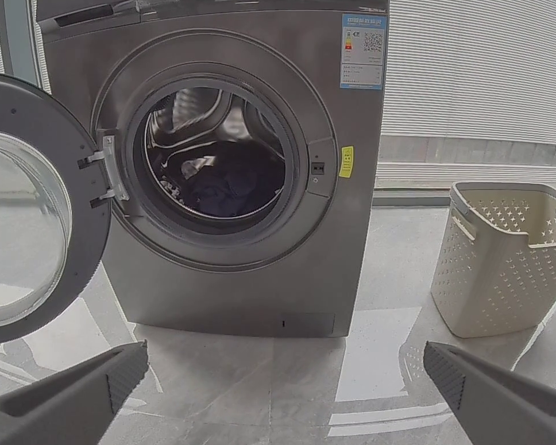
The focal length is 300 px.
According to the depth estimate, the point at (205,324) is 73.1 cm from the camera.
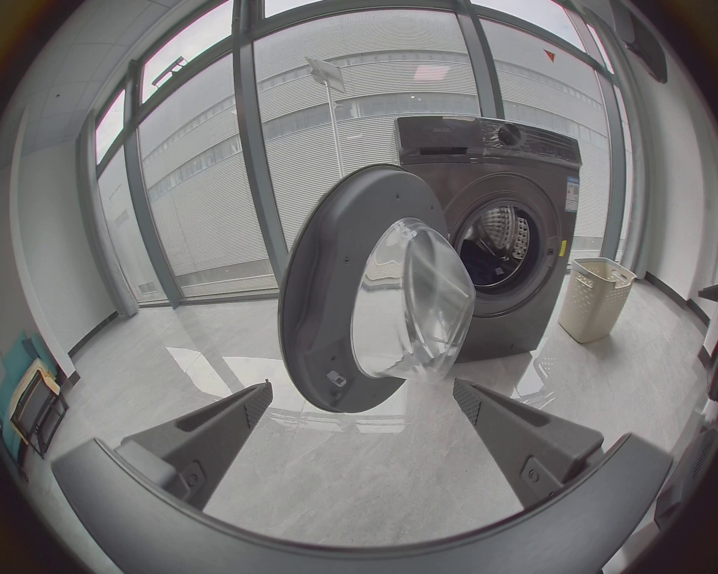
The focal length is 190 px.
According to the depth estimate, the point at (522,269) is 55.1 cm from the camera.
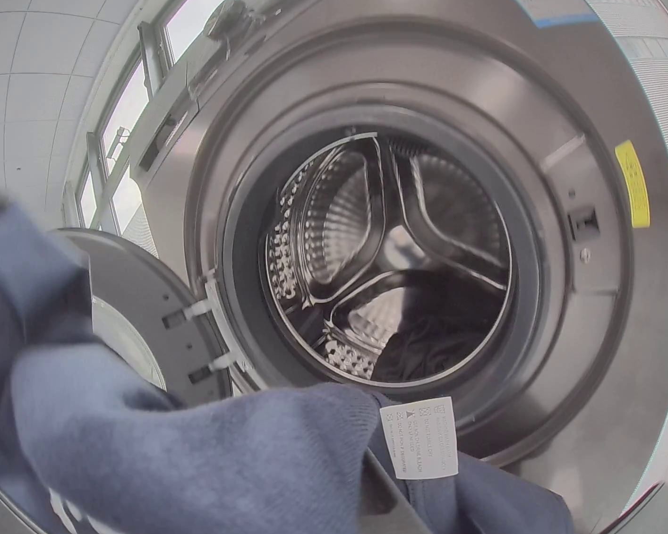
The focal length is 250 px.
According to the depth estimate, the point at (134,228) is 175.3 cm from the camera.
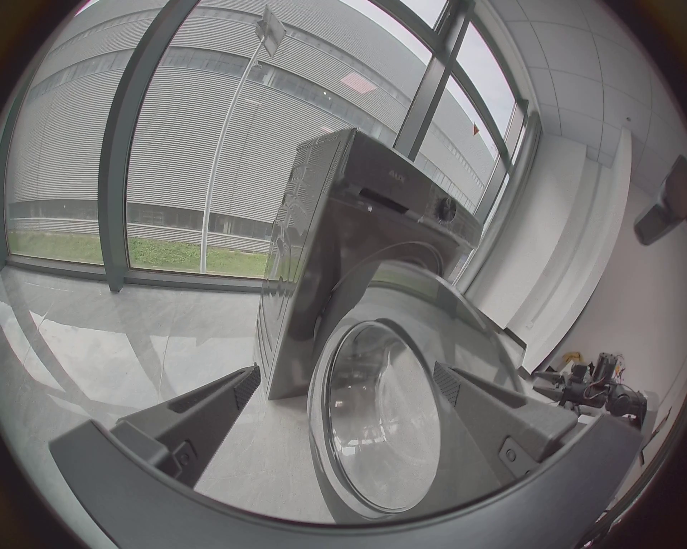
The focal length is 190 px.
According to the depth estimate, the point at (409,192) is 33.6 cm from the camera.
